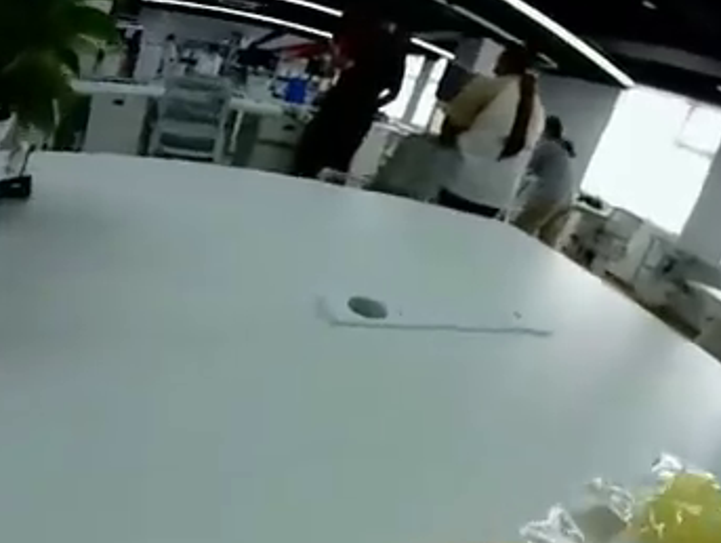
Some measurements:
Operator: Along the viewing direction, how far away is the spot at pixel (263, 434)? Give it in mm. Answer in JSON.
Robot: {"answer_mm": 242}
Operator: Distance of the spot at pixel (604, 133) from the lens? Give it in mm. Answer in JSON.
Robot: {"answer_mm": 5063}
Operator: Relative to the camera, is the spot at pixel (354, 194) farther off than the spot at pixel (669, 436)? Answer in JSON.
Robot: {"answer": true}
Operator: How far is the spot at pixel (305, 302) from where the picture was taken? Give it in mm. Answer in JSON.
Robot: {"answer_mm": 414}
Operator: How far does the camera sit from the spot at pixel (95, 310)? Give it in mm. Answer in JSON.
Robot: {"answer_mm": 309}
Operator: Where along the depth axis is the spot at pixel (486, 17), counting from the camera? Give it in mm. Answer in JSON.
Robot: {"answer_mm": 5242}
